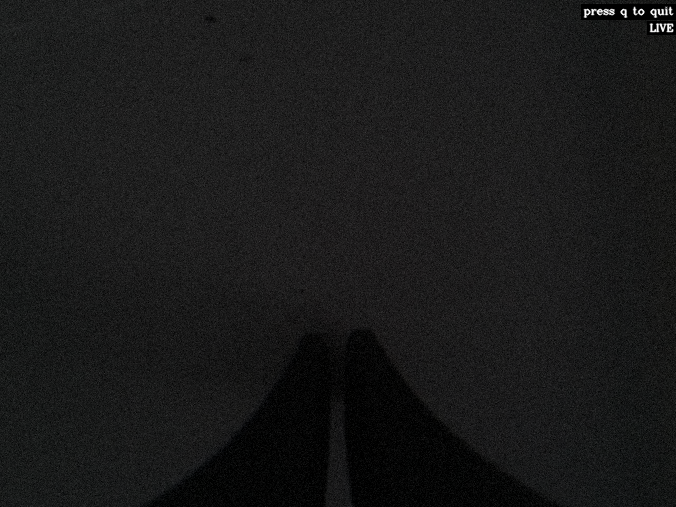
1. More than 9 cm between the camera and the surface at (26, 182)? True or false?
True.
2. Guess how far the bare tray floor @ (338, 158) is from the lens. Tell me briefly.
The depth is 13.1 cm.
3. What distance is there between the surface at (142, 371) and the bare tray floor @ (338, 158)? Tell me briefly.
7.8 cm or so.
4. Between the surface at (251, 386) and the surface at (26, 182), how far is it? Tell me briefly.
It comes to 8.4 cm.
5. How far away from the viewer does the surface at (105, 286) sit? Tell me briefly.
It's 14.2 cm away.
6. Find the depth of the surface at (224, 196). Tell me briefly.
Somewhere near 13.6 cm.
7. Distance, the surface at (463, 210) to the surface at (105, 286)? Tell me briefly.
It's about 9.7 cm.
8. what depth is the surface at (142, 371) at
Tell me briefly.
Roughly 14.2 cm.
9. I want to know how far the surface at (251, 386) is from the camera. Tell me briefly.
13.8 cm from the camera.
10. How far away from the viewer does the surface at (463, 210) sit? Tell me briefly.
12.6 cm from the camera.
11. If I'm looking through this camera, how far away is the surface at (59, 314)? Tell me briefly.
Roughly 14.5 cm.
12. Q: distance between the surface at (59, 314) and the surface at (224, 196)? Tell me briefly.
Best guess: 5.7 cm.
